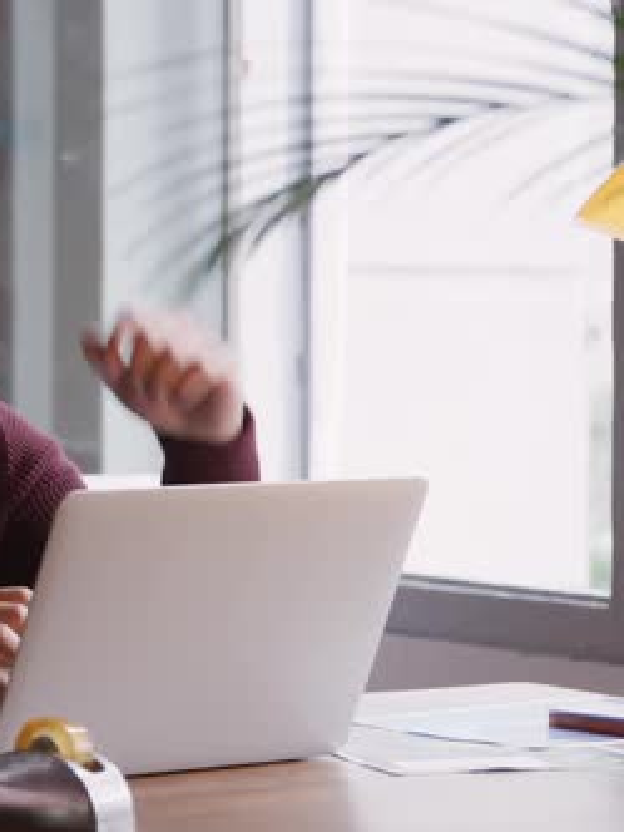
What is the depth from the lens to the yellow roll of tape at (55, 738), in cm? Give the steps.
Edge pixels: (16, 738), (97, 758)
True size across the line of sight ≈ 6.5 cm
Size in the image = sqrt((97 - 16)^2 + (758 - 738)^2) = 83 px
Focal length ≈ 4080 px
Distance = focal length * true size / size in the image = 4080 * 6.5 / 83 = 319.5 cm
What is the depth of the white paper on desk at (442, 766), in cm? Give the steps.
Edge pixels: (349, 763), (550, 766)
True size across the line of sight ≈ 17.2 cm
Size in the image = sqrt((550 - 349)^2 + (766 - 763)^2) = 201 px
Distance = focal length * true size / size in the image = 4080 * 17.2 / 201 = 349.1 cm
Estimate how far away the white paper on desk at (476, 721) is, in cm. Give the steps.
Edge pixels: (360, 721), (623, 716)
True size across the line of sight ≈ 24.0 cm
Size in the image = sqrt((623 - 360)^2 + (721 - 716)^2) = 263 px
Distance = focal length * true size / size in the image = 4080 * 24.0 / 263 = 372.3 cm
